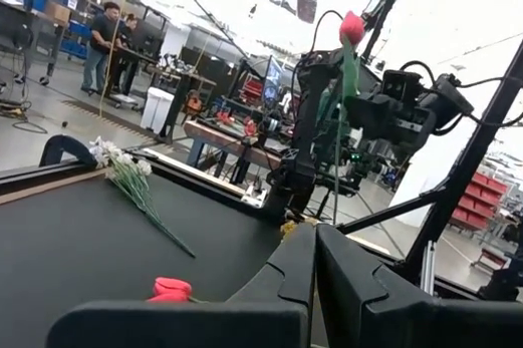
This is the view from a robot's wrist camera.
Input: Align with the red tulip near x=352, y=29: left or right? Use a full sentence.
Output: With respect to the fingers, the red tulip near x=352, y=29 is located on the right.
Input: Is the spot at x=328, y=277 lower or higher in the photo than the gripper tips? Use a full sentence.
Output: In the photo, the spot at x=328, y=277 appears lower than the gripper tips.
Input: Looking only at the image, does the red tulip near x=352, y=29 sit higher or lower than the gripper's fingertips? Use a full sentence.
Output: The red tulip near x=352, y=29 is higher in the image.
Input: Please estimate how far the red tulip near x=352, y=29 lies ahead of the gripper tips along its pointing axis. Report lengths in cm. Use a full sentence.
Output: The axial distance from the jaws to the red tulip near x=352, y=29 is 36.9 cm.
